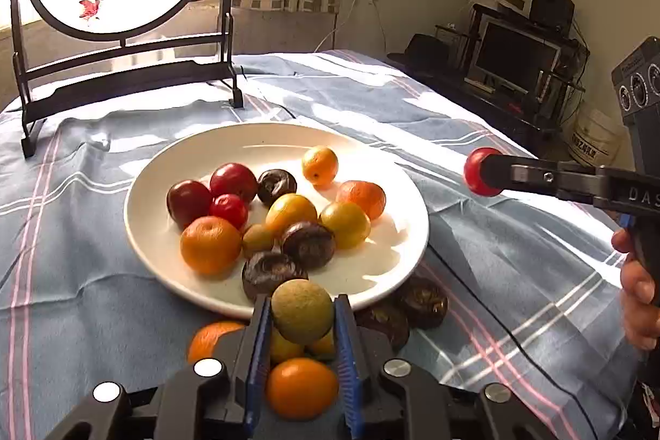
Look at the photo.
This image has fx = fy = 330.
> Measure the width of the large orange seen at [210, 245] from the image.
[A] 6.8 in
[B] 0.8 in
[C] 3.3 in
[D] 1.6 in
D
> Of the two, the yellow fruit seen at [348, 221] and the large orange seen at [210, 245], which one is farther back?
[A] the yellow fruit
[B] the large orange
A
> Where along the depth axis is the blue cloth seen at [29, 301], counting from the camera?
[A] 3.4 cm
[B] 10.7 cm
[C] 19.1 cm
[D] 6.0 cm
C
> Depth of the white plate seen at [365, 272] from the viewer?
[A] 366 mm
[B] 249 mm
B
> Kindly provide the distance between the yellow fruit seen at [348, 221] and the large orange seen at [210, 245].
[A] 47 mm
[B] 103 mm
B
